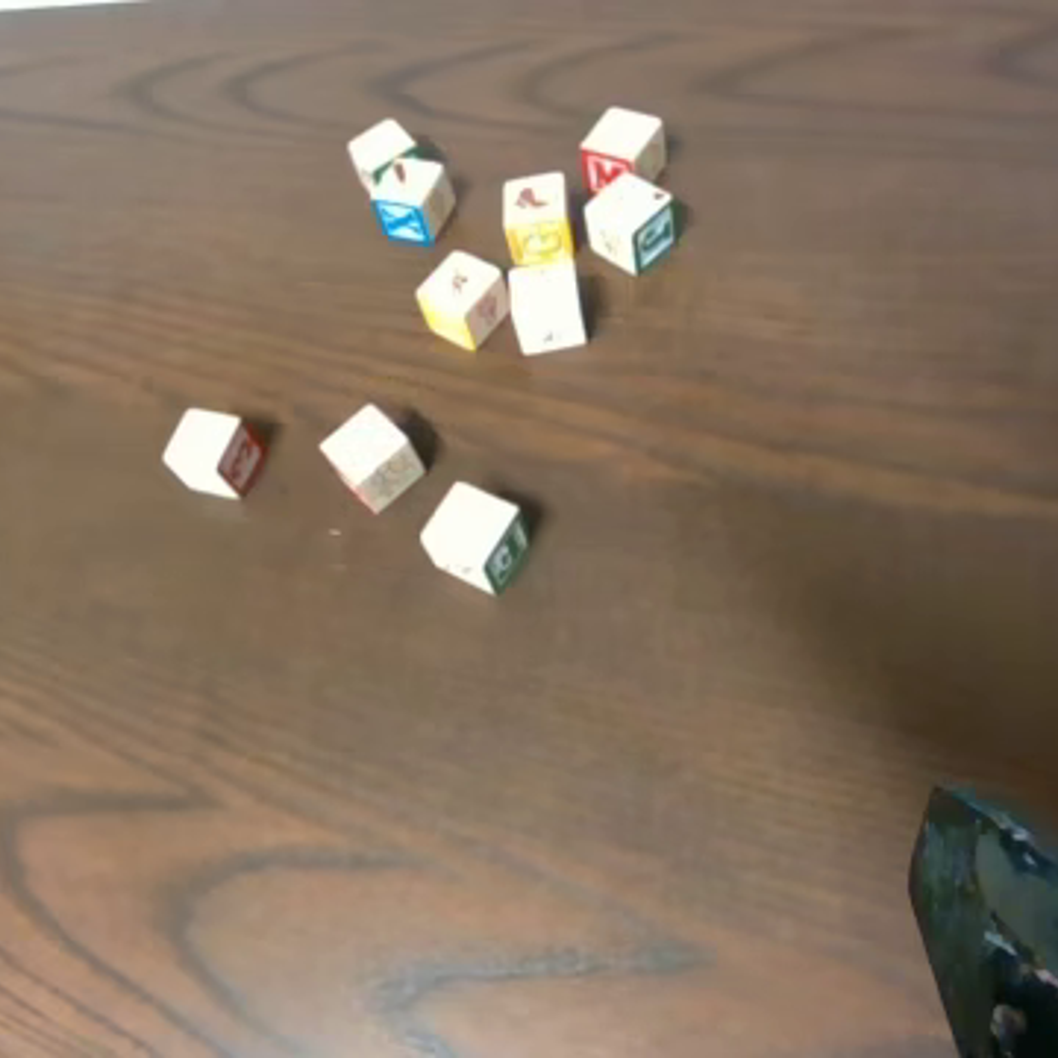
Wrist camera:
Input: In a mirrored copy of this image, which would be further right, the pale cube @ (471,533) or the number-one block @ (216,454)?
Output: the number-one block
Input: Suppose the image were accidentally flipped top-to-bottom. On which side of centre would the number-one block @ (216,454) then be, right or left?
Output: left
